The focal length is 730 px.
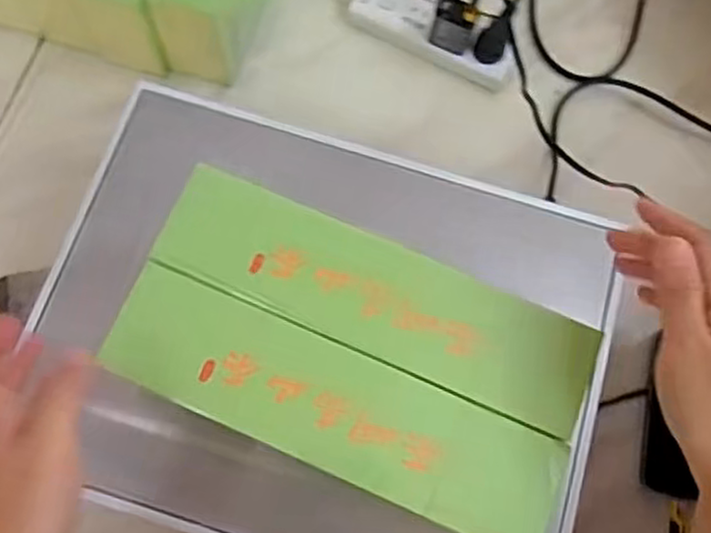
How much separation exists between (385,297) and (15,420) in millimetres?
205

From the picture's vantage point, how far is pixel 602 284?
0.558 m

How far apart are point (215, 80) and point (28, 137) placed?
0.201 meters

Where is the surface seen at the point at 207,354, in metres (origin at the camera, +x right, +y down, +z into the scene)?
(-0.084, 0.050, 0.409)

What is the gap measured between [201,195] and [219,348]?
0.304ft

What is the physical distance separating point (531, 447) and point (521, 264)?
0.206 meters

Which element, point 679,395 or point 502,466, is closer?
point 679,395

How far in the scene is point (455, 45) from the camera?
29.18 inches

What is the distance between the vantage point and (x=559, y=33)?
0.782m

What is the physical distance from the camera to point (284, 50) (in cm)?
75.8

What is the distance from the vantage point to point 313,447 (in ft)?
1.331

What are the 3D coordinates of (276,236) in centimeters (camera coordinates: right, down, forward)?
(-4.8, -1.8, 43.2)

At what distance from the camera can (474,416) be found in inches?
16.10

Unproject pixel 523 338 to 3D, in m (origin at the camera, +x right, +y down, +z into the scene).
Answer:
(0.094, 0.041, 0.418)

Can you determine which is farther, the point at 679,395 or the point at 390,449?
the point at 390,449

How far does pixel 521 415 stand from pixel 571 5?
0.544 metres

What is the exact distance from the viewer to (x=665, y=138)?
2.401 feet

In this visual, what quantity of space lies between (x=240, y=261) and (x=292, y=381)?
77 mm

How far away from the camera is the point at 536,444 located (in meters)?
0.405

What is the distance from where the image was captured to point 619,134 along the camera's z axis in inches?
28.81
